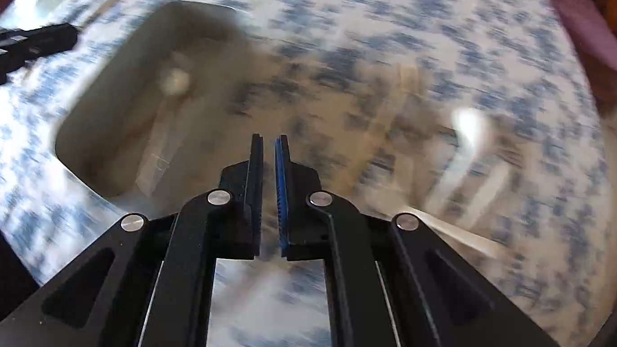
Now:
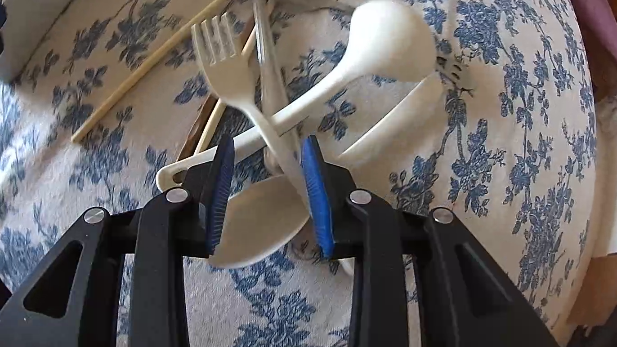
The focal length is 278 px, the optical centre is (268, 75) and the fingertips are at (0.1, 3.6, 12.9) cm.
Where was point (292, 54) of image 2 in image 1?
[427, 173]
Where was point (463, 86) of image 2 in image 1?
[518, 164]
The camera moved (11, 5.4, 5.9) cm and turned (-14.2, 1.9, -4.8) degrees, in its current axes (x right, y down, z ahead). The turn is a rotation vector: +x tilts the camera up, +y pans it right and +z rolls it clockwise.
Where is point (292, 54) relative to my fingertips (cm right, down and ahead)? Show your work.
In image 1: (427, 173)
Lens distortion: too large to triangulate
Estimated depth ~ 15.9 cm
Right of the camera = (x - centre x) * depth / focal length = (292 - 268) * 15.9 / 278 = 1.4 cm
Down from the camera = (y - centre y) * depth / focal length = (54 - 75) * 15.9 / 278 = -1.2 cm
From the fingertips = (right, down, depth) - fingertips = (1.4, -1.2, 15.9) - (0.1, 3.6, 12.9) = (1.3, -4.8, 3.0) cm
Between the fingers? no
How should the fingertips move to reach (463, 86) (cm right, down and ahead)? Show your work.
In image 1: (518, 164)
Lens distortion: too large to triangulate
Estimated depth ~ 14.7 cm
Right of the camera ~ 12.6 cm
Down from the camera ~ 0.7 cm
From the fingertips = (right, down, depth) - fingertips = (12.6, 0.7, 14.7) - (0.1, 3.6, 12.9) = (12.5, -2.9, 1.8) cm
Between the fingers? no
